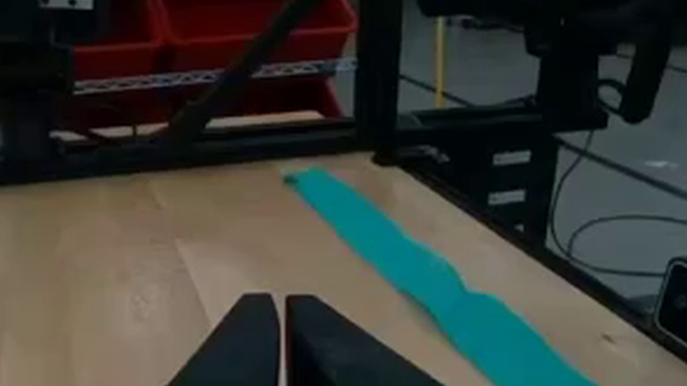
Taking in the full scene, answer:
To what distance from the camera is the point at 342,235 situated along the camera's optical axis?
57.4 cm

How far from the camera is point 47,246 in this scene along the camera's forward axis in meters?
0.533

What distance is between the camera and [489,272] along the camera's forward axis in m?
0.533

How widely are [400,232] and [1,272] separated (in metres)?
0.291

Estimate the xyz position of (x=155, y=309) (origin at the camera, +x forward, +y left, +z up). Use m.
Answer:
(0.460, 0.118, -0.073)

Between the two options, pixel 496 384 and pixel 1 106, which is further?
pixel 1 106

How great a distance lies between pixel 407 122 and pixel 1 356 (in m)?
0.544

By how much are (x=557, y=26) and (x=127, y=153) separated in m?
0.492

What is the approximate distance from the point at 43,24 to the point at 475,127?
19.73 inches

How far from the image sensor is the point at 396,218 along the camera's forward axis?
613mm

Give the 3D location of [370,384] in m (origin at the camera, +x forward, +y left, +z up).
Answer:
(0.078, -0.002, -0.019)

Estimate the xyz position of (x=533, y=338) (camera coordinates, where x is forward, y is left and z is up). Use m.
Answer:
(0.456, -0.106, -0.083)

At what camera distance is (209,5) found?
2.076 m

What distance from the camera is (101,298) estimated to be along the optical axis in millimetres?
468

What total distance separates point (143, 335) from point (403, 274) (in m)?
0.181

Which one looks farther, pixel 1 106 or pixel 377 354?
pixel 1 106

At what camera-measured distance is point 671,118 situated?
3.695 meters

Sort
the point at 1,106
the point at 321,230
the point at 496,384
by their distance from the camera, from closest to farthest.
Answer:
the point at 496,384
the point at 321,230
the point at 1,106

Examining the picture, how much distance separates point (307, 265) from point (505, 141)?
0.435 metres

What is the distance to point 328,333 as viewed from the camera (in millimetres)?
91

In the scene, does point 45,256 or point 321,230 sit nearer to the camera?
point 45,256

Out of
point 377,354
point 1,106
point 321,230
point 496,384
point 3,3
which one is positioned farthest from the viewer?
point 1,106

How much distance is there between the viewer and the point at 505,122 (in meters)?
0.889
